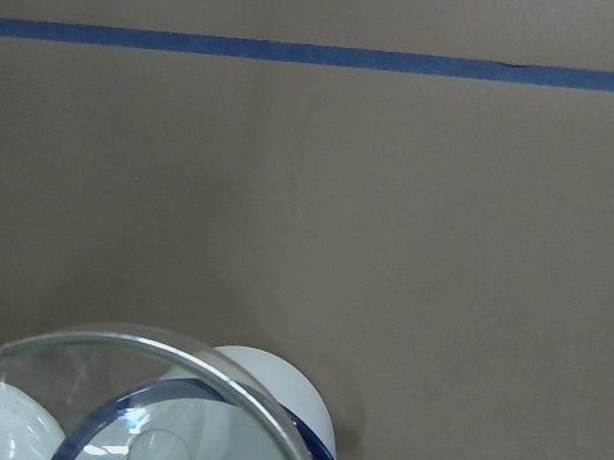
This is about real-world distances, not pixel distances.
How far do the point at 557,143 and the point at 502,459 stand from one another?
157 millimetres

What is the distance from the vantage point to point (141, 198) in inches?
12.43

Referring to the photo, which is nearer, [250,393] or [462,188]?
[250,393]

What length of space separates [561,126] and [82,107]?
242 millimetres

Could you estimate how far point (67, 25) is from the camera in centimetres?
32.2

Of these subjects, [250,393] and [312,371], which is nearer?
[250,393]

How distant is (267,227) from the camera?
0.31 meters

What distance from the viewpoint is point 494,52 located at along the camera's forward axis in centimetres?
30.2

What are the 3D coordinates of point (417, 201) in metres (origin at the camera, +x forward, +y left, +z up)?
(0.304, -0.055, 0.014)

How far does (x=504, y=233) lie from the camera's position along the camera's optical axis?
30.1cm

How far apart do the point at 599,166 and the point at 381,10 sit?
0.13m

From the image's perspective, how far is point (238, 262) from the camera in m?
0.31

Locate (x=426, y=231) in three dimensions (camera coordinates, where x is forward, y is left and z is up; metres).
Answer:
(0.304, -0.059, -0.001)

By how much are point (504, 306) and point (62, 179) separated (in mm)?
232

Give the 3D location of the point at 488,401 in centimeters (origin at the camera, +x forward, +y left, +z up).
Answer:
(29.9, -8.9, -8.4)

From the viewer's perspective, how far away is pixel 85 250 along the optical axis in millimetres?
318

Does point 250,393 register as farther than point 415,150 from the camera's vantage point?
No

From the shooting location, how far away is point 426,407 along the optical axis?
0.30 m

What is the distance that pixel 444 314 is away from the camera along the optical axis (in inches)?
11.90

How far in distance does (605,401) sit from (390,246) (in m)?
0.13

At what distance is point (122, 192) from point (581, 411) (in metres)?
0.25
